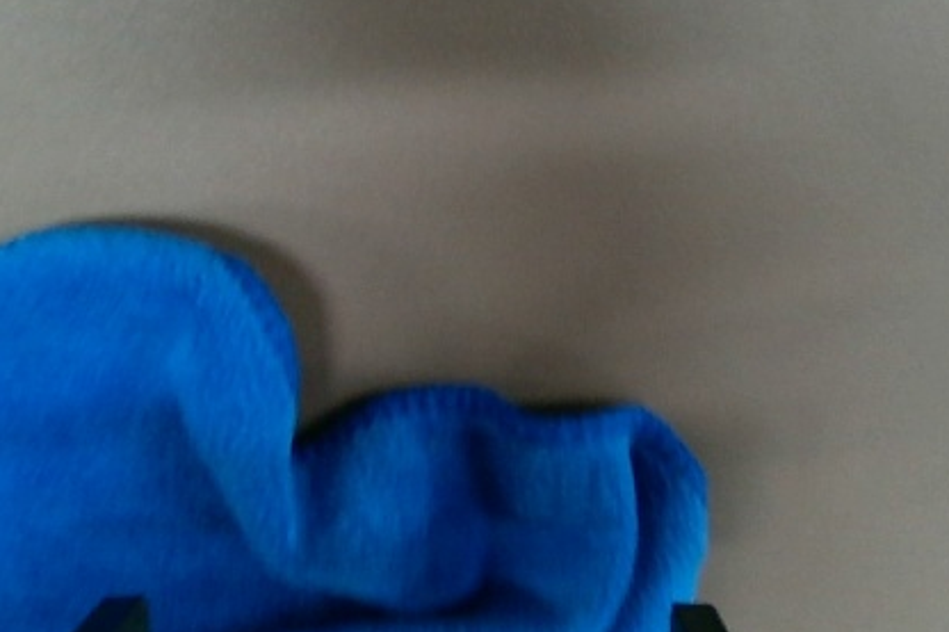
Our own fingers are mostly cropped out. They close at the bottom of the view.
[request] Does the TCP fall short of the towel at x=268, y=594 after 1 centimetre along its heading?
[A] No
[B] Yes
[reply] B
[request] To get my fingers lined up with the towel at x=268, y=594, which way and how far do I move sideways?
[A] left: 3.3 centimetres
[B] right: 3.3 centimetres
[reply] A
